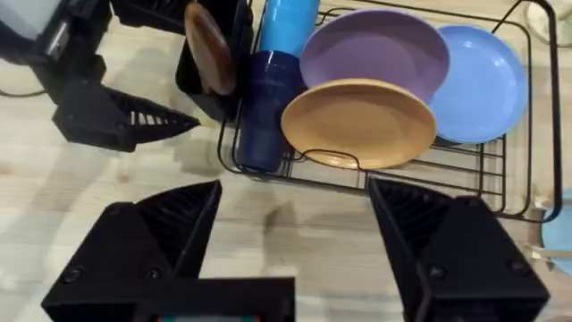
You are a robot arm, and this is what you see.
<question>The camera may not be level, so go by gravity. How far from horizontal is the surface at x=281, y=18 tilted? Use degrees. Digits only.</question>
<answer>2</answer>
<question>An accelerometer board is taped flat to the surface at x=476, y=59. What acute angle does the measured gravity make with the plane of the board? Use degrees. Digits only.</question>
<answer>78</answer>
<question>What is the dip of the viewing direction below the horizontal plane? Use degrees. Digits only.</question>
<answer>77</answer>
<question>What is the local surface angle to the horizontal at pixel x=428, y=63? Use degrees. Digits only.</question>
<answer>82</answer>
